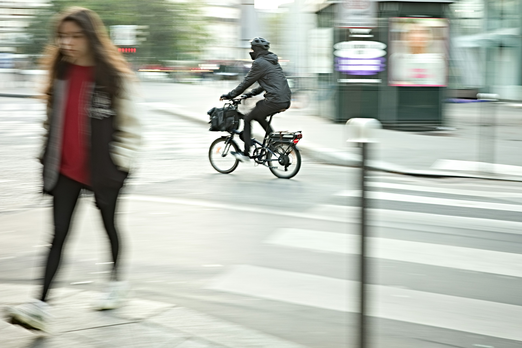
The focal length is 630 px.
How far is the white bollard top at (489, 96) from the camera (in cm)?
996.9
